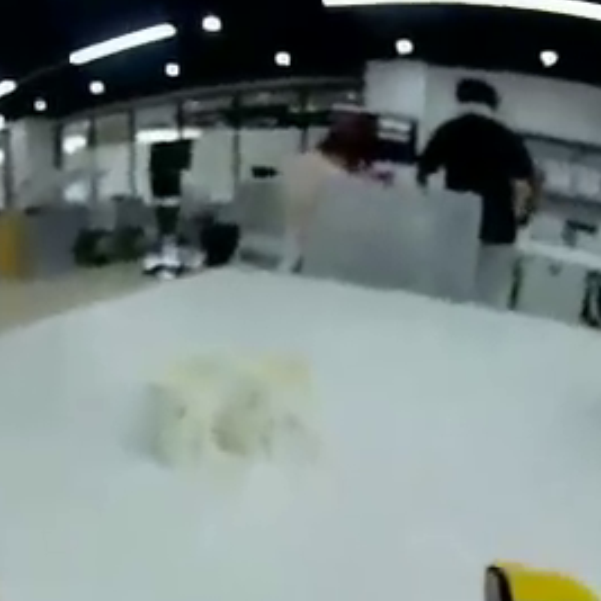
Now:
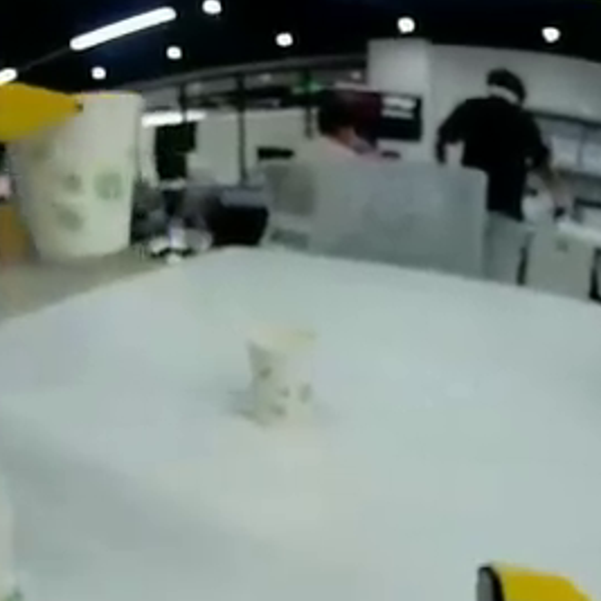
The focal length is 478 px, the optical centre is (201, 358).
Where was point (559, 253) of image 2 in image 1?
[551, 276]
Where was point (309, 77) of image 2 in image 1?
[306, 97]
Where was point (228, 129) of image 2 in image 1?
[223, 147]
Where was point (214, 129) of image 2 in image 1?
[210, 147]
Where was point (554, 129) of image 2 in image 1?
[547, 151]
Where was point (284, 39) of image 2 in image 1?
[283, 58]
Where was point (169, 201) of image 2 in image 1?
[163, 218]
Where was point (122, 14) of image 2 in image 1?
[122, 29]
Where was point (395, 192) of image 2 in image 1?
[388, 214]
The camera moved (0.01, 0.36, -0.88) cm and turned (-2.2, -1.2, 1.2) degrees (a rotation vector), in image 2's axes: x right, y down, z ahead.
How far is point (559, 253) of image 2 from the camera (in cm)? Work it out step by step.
Same point in image 1: (551, 276)
Lens distortion: too large to triangulate
Estimated depth ≈ 204.2 cm
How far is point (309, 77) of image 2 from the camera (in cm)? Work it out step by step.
Same point in image 1: (306, 97)
Lens distortion: too large to triangulate
Estimated depth ≈ 500.0 cm
